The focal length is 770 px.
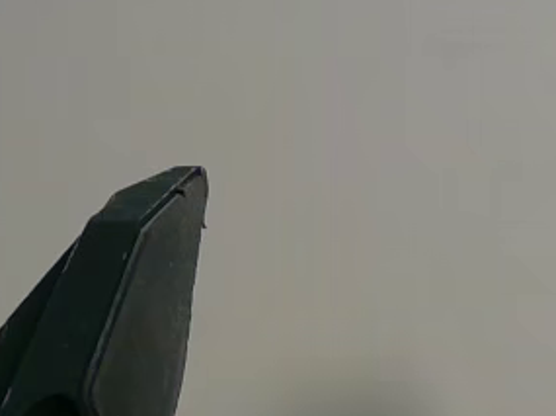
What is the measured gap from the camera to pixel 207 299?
20.4cm

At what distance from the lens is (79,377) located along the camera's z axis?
8.1 centimetres

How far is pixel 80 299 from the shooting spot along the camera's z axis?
3.55 inches

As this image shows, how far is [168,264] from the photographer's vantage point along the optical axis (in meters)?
0.110

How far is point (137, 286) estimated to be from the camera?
0.315 feet

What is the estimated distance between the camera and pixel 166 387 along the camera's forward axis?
0.108 metres

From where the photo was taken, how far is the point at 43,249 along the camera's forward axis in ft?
0.707
